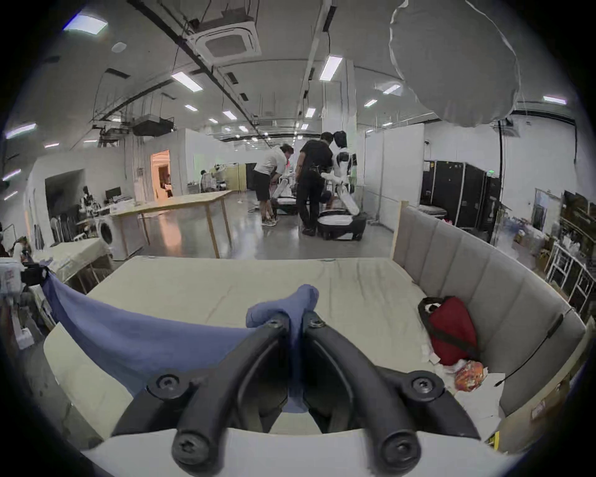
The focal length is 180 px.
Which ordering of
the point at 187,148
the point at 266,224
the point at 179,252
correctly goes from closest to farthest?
1. the point at 179,252
2. the point at 266,224
3. the point at 187,148

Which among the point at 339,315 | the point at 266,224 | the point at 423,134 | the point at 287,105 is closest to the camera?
the point at 339,315

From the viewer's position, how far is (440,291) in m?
0.564

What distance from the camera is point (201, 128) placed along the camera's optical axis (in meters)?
6.158

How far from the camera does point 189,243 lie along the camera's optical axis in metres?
2.504

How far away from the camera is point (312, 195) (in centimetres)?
247.0

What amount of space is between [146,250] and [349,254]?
3.140 m

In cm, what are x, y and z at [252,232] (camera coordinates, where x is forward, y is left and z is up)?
(290.2, 77.4, 10.3)

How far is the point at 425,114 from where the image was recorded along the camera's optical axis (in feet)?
16.766

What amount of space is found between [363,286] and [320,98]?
23.099 ft

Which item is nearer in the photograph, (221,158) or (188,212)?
(188,212)

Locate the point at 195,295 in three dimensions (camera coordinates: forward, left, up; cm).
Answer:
(71.7, 48.8, -27.0)

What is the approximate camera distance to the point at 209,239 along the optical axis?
2.646m

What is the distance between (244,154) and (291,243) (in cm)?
630.9

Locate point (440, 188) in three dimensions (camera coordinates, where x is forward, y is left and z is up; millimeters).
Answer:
(2991, -3192, 1121)

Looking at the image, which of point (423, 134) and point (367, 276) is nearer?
point (367, 276)

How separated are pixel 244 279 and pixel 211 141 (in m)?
8.302

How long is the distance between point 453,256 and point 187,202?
2.121m

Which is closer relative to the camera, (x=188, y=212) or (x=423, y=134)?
(x=423, y=134)

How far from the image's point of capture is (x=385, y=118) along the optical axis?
612.3 cm

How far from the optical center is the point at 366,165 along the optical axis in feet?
11.201

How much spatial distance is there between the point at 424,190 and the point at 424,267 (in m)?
4.017

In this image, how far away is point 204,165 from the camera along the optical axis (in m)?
6.545
